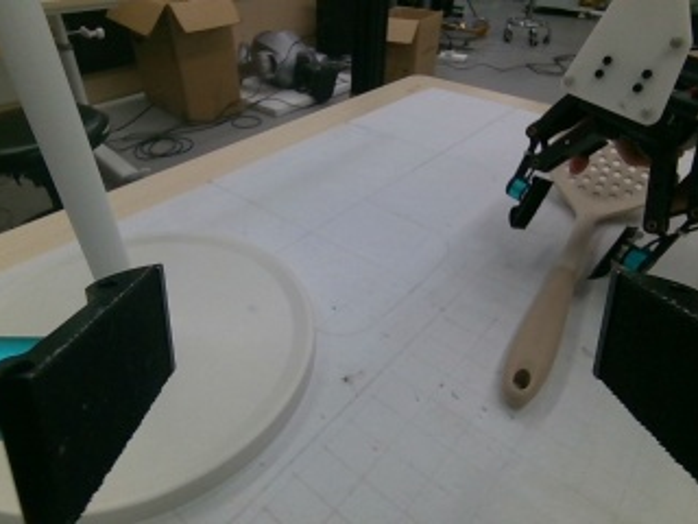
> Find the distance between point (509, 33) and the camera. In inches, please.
149.8 inches
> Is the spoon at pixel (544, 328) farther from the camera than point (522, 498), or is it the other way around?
the spoon at pixel (544, 328)
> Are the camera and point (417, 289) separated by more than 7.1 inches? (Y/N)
Y
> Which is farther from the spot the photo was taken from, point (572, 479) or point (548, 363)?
point (548, 363)
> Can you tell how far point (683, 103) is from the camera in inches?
10.1 inches
